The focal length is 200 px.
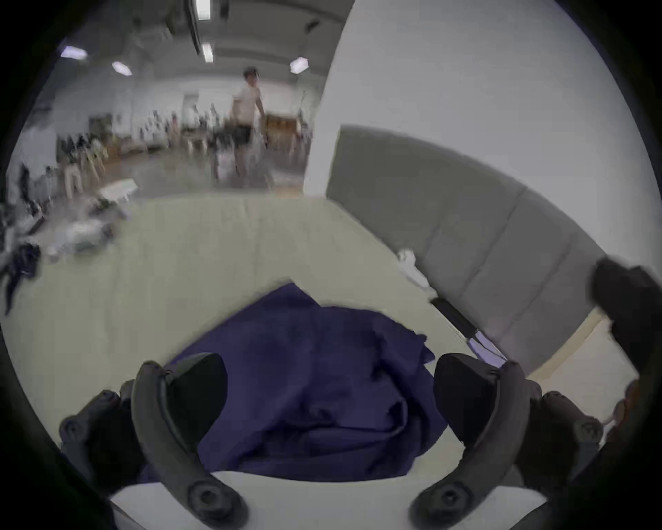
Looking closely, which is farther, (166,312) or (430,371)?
(430,371)

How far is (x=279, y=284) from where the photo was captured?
0.412 m

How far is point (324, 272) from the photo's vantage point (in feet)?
1.581

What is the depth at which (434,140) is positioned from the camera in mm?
467

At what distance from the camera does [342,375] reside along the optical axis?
24.6 centimetres

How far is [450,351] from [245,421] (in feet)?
1.343

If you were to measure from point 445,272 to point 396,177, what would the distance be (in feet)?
1.088

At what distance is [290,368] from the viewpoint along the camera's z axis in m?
0.242

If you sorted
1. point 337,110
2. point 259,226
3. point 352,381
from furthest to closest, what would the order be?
point 337,110 → point 259,226 → point 352,381

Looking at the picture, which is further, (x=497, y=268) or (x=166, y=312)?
(x=497, y=268)

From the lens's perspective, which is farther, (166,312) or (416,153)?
(416,153)

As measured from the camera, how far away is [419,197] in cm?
51.7

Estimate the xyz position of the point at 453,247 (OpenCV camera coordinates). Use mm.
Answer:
(324, -49, 452)

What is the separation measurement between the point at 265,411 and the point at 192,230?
0.531m

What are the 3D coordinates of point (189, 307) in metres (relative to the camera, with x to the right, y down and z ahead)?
(-0.261, 0.077, 0.296)

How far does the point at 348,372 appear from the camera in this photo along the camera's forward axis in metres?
0.251

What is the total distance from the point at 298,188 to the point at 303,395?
9.733ft

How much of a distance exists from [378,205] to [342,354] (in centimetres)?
54.6

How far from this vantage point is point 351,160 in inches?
29.33

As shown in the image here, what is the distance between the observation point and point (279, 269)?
1.478 feet

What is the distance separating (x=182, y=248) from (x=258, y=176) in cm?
315.6

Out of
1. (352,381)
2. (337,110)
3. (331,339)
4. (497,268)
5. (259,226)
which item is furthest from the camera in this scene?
(337,110)

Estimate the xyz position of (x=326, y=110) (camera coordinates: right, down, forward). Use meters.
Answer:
(-0.028, -0.955, 0.960)
